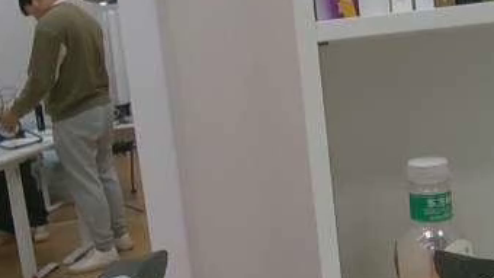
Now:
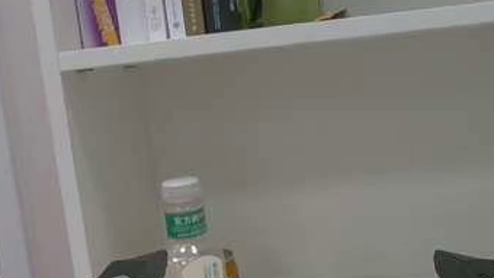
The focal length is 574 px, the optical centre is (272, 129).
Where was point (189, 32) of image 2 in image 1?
[439, 3]
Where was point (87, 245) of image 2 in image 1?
[334, 227]
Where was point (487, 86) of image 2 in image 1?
out of view
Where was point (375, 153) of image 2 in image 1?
out of view
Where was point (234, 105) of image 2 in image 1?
[419, 87]
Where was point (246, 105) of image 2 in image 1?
[432, 87]
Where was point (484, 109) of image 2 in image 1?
out of view
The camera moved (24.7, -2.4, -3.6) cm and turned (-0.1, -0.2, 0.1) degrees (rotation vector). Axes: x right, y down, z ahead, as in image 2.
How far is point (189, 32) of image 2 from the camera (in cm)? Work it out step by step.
Match in image 1: (439, 3)
Lens distortion: small
With the camera's turn undone = (439, 3) rotated by (0.1, 0.2, -0.1) degrees = (441, 2)
Shift in x = 441 − 189 = 252 px
Pixels from centre = 441 − 272 = 169 px
Depth = (focal length × move right − pixels from centre × move ahead) / shift = (574 × 24.7 − 169 × (-3.6)) / 252 = (14177.8 − (-608.4)) / 252 = 14786.2 / 252 = 58.7 cm
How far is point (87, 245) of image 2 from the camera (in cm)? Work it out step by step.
Match in image 1: (334, 227)
Lens distortion: small
With the camera's turn undone = (334, 227) rotated by (0.1, 0.2, -0.1) degrees = (336, 226)
Shift in x = 336 − 87 = 249 px
Pixels from centre = 336 − 272 = 64 px
Depth = (focal length × move right − pixels from centre × move ahead) / shift = (574 × 24.7 − 64 × (-3.6)) / 249 = (14177.8 − (-230.4)) / 249 = 14408.2 / 249 = 57.9 cm
